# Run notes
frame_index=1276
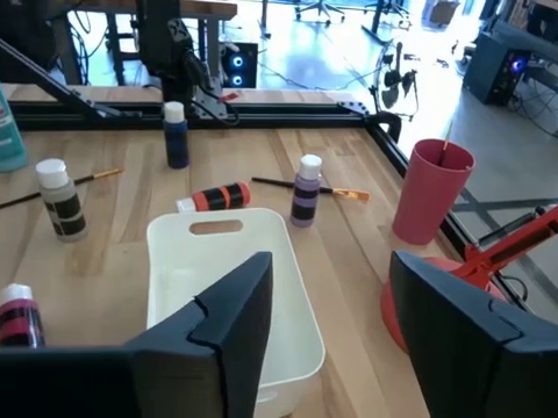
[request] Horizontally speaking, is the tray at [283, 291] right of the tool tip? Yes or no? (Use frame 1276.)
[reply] No
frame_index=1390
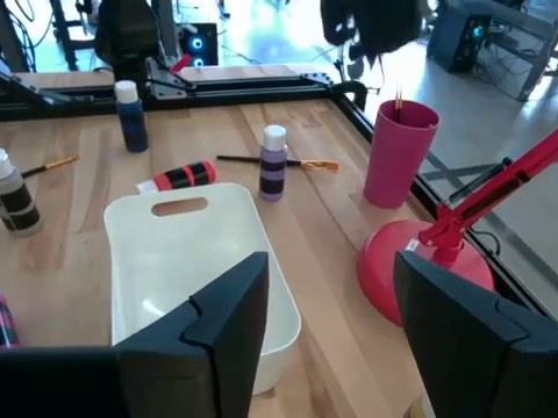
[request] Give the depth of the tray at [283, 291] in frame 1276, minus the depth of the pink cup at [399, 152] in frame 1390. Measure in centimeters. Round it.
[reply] -6 centimeters
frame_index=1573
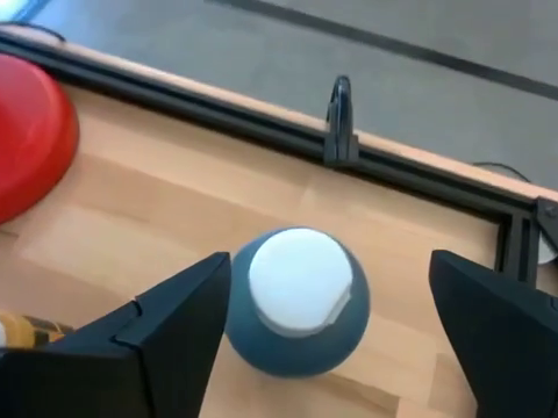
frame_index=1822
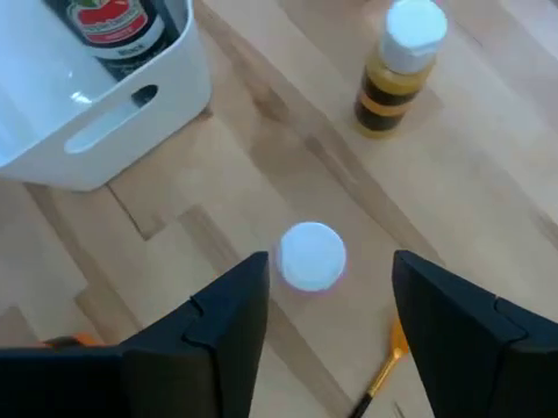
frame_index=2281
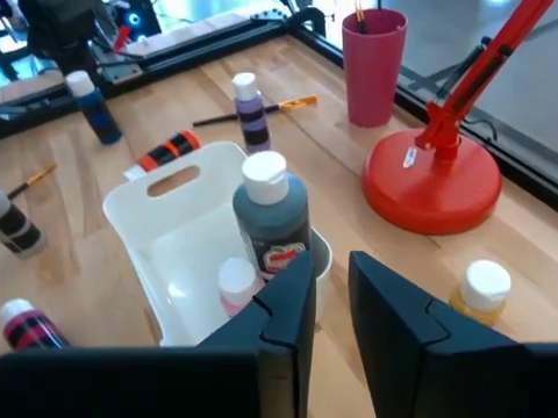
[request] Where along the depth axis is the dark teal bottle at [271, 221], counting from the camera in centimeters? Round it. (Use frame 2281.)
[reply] 23 centimeters
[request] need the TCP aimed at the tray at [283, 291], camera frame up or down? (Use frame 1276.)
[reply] Down
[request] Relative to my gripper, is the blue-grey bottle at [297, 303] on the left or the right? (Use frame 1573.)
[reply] Left
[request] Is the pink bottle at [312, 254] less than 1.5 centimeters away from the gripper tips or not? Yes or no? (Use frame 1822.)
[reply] No
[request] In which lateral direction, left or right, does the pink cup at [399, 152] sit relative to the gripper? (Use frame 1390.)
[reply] Right
